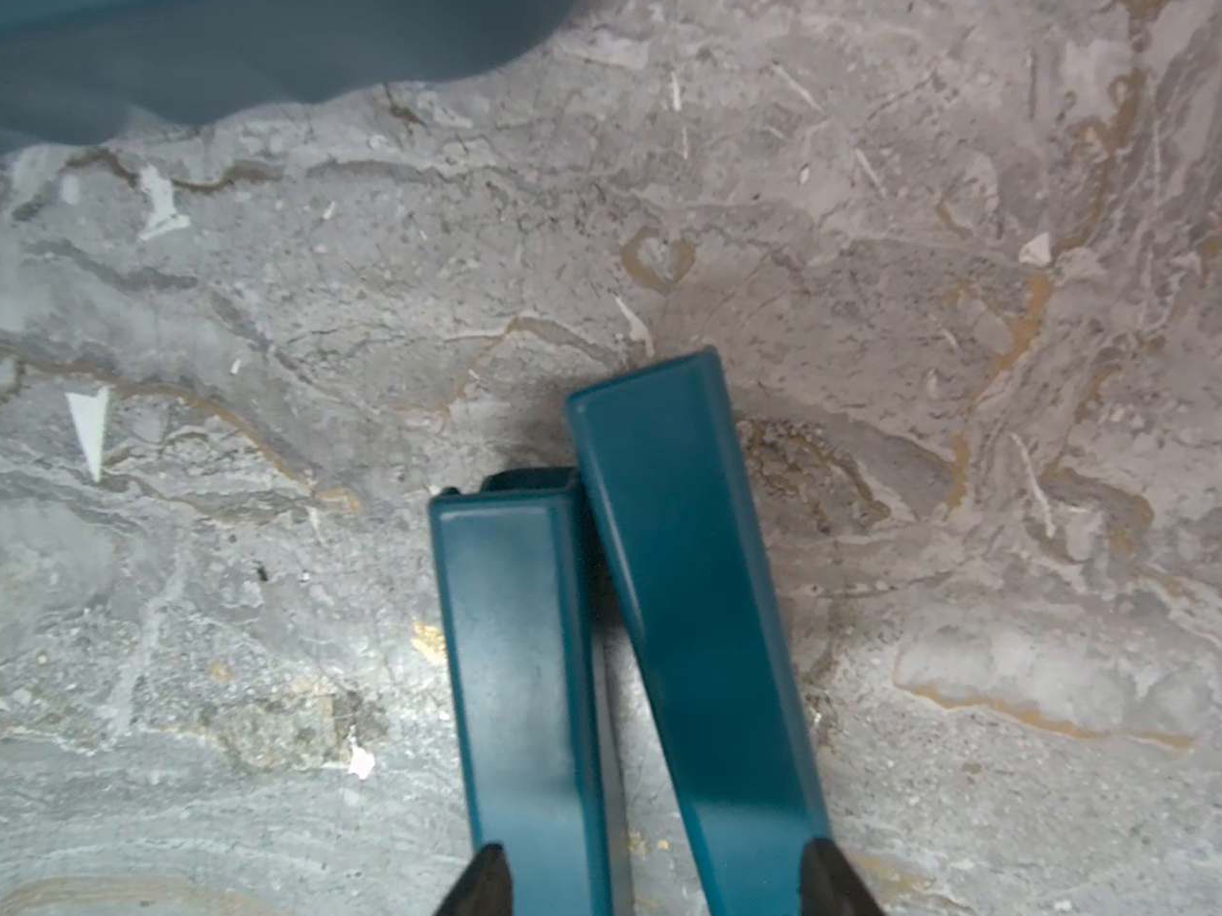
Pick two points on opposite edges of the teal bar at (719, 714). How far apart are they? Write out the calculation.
Actual size ≈ 2.6 cm
Endpoints: (657, 730), (797, 696)
Size in the image = √((797 − 657)² + (730 − 696)²) = 144 px
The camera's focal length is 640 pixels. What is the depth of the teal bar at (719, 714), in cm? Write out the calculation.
Distance from the camera = focal length × actual size / size in the image = 640 × 2.6 / 144 = 11.6 cm
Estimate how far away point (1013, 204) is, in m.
0.126
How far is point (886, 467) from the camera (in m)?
0.138
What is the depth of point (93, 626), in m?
0.156
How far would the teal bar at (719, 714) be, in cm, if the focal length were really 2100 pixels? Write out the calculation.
Distance from the camera = focal length × actual size / size in the image = 2100 × 2.6 / 144 = 37.9 cm
